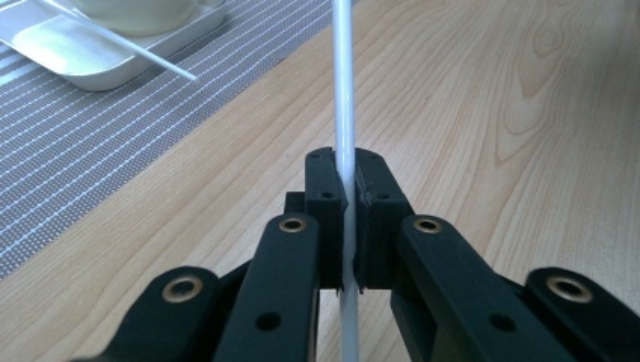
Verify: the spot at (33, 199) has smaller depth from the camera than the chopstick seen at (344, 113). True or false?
False

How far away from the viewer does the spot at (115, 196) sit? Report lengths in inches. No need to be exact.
7

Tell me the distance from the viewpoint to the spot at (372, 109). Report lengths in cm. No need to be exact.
22

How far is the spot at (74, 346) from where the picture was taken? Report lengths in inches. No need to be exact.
5

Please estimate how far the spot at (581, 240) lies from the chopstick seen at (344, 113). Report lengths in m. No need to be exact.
0.15

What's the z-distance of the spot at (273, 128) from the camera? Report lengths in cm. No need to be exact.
21

